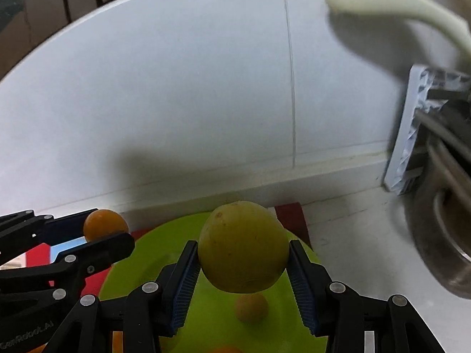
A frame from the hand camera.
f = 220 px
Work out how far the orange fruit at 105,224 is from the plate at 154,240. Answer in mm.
94 mm
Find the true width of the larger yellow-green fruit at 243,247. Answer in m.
0.043 m
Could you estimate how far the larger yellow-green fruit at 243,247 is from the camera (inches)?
3.6 in
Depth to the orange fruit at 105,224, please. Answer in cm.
13.1 cm
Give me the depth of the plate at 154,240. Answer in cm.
22.0 cm
